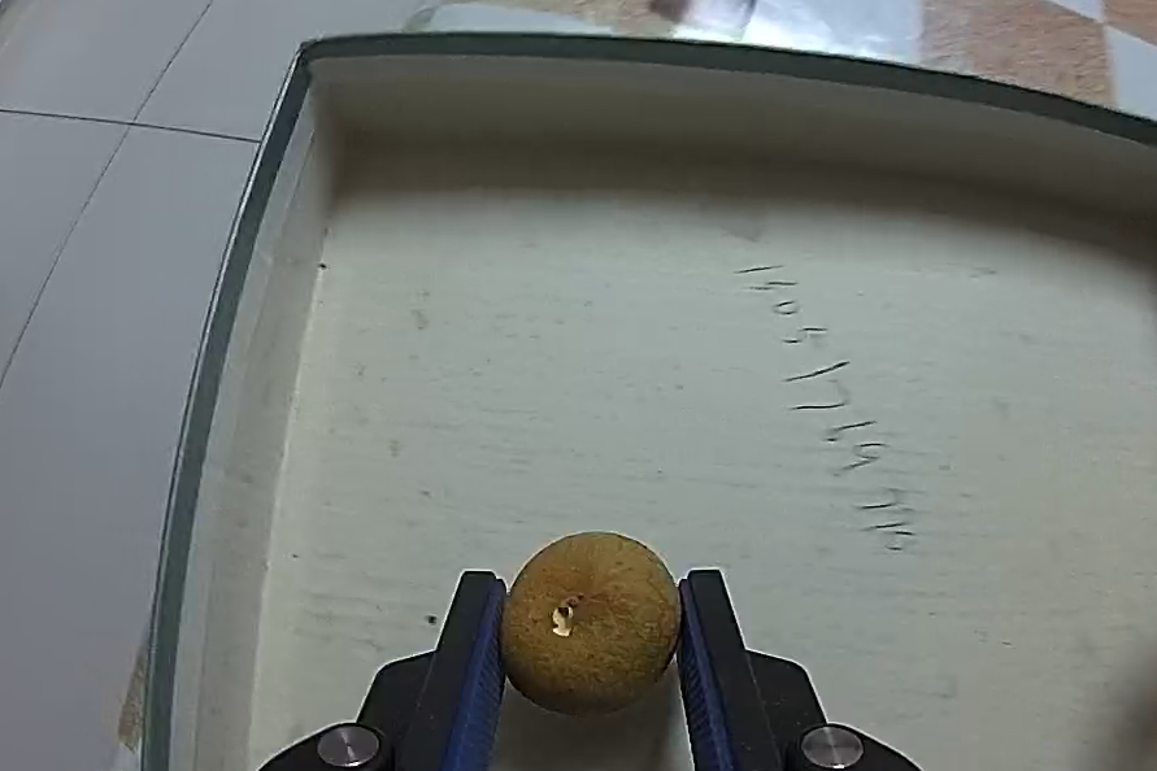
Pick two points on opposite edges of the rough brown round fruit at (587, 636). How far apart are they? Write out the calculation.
True size ≈ 2.7 cm
Opposite edges: (578, 715), (601, 532)
Size in the image = √((601 − 578)² + (715 − 532)²) = 184 px
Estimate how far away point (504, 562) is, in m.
0.144
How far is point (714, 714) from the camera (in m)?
0.088
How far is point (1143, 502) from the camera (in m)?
0.143
